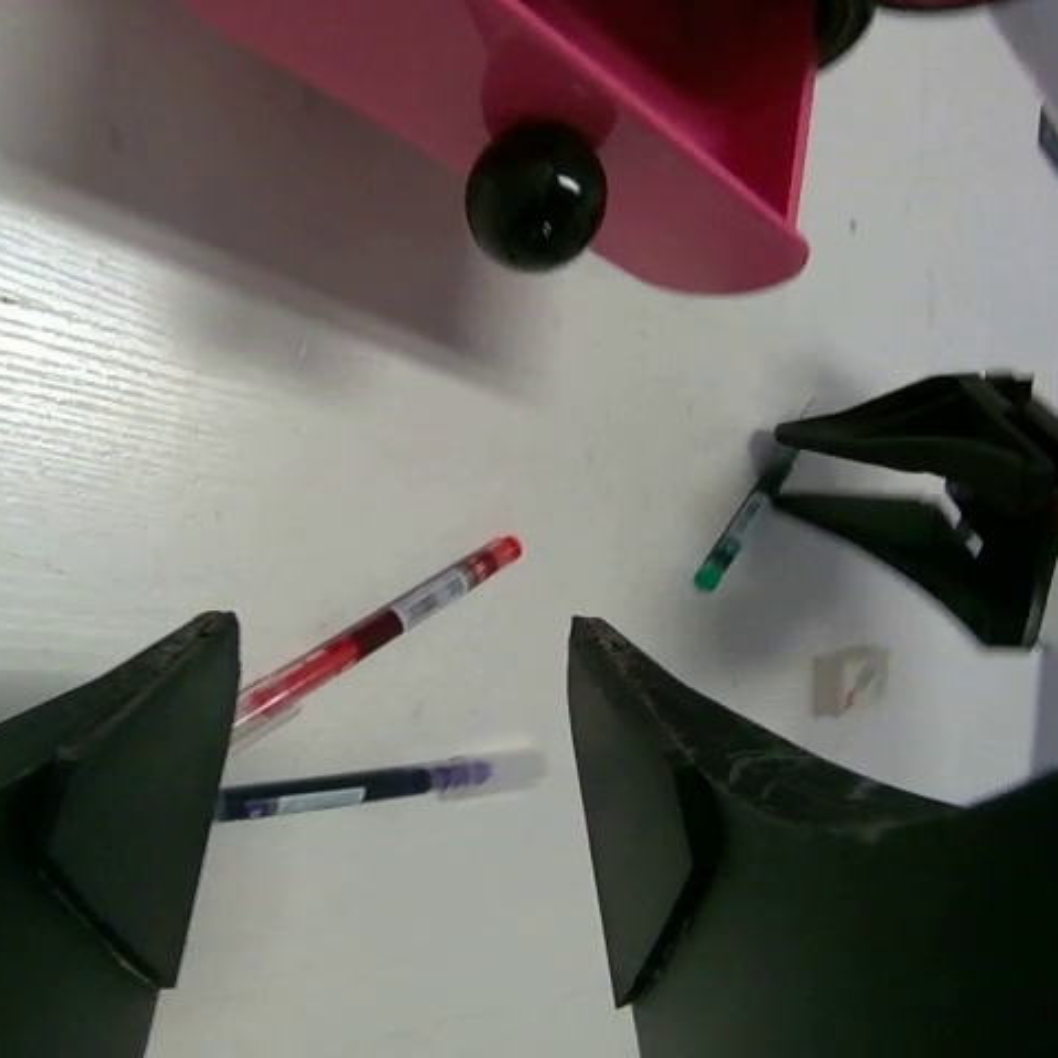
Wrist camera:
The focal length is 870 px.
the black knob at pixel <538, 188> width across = 1 inch.
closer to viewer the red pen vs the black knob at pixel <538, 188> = The black knob.
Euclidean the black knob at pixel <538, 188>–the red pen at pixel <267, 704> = 6 inches.
